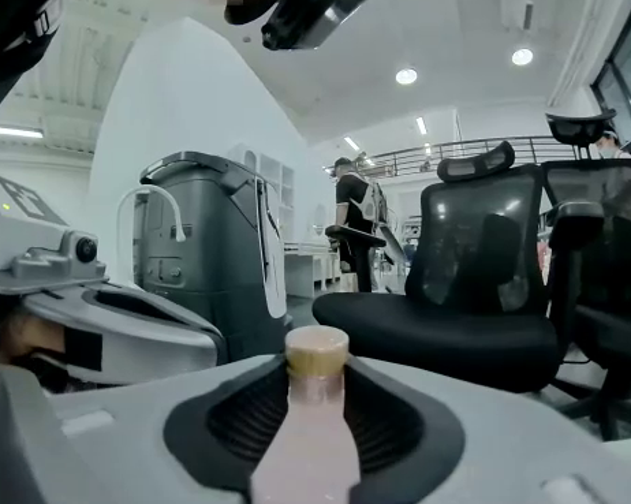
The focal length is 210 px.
Check whether the distance from the camera to pixel (249, 317) exceeds 2 feet. (Y/N)
Y
Is the camera closer to pixel (411, 170) than to pixel (279, 189)? (Y/N)
N
Could you estimate how far pixel (256, 111) is from the camera? In feet, please. No need to be exact. Leave out the unit.
8
Depth of pixel (400, 160) from the viewer? In feet, please. No need to be exact. Leave out the unit.
18
Is the separation between pixel (286, 77) and the camera under 30 feet? (Y/N)
Y
